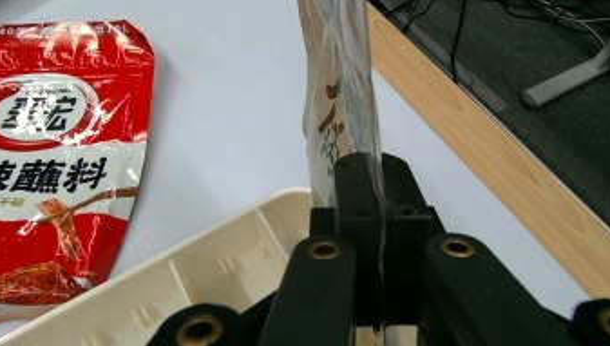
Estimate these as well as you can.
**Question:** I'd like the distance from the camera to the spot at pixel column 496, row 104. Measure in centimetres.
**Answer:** 125.1 centimetres.

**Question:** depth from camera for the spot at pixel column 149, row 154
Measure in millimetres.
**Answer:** 288 millimetres.

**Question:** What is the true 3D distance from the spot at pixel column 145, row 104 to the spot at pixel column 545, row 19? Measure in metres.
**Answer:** 1.736 metres.

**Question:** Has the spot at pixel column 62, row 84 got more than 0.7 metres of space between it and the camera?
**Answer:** Nope.

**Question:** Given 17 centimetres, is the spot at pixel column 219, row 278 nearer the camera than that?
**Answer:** Nope.

